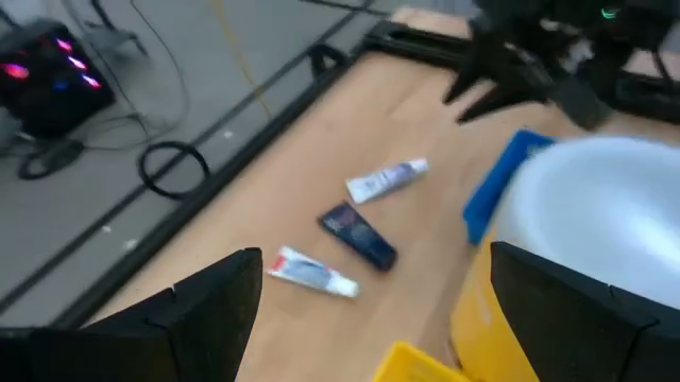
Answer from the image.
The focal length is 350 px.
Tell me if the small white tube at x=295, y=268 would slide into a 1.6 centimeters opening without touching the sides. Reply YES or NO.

NO

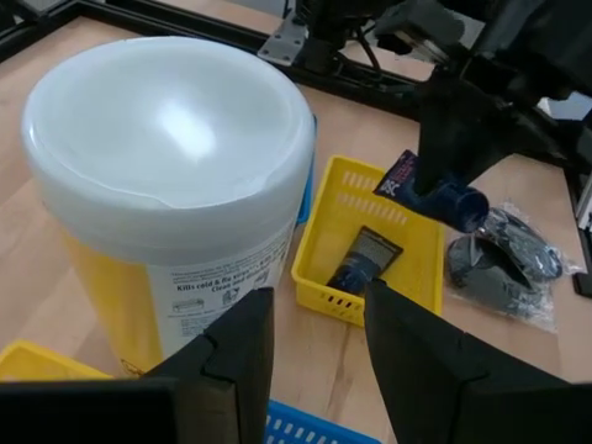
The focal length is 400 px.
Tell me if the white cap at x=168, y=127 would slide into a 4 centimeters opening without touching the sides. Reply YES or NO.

NO

